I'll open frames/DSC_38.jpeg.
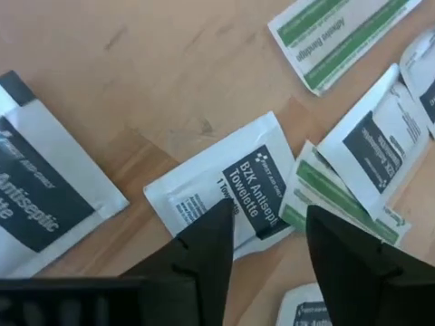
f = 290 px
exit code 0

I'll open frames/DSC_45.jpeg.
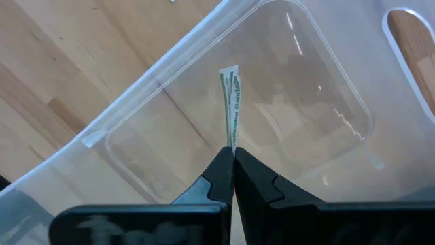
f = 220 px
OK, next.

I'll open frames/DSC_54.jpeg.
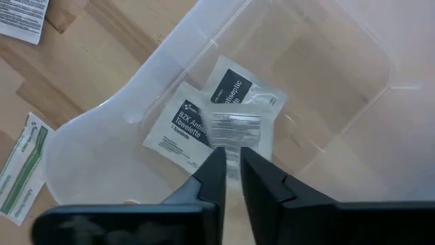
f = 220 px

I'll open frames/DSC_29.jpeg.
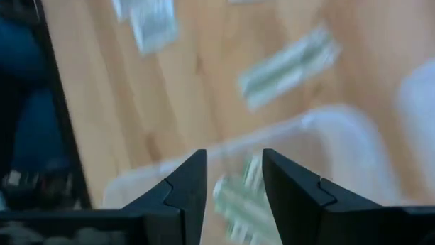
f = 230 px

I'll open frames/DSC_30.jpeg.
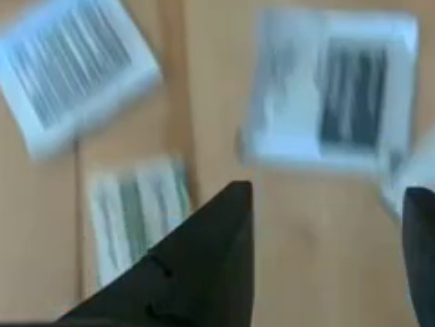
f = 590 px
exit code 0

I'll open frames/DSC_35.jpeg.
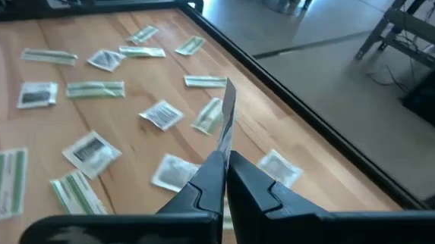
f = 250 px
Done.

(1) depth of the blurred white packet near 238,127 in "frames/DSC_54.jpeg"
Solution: 154 millimeters
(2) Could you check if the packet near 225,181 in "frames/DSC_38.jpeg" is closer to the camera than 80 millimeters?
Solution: No
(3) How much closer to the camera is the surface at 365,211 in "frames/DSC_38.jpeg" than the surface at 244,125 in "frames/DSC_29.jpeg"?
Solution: 92 millimeters
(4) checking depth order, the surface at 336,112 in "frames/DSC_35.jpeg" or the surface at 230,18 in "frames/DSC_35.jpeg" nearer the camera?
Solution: The surface at 336,112 in "frames/DSC_35.jpeg"
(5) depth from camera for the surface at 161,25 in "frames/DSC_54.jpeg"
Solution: 159 millimeters
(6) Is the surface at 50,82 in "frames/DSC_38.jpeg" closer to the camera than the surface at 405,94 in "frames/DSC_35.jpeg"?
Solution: Yes
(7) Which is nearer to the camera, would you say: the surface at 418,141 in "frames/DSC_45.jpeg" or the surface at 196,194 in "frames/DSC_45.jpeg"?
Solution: The surface at 196,194 in "frames/DSC_45.jpeg"
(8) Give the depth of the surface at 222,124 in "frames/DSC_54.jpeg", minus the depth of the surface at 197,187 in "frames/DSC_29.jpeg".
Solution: 81 millimeters
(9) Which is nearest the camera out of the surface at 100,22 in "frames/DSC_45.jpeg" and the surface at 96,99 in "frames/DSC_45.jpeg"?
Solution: The surface at 100,22 in "frames/DSC_45.jpeg"
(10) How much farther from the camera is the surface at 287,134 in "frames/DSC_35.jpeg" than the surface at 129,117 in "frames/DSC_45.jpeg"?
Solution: 272 millimeters
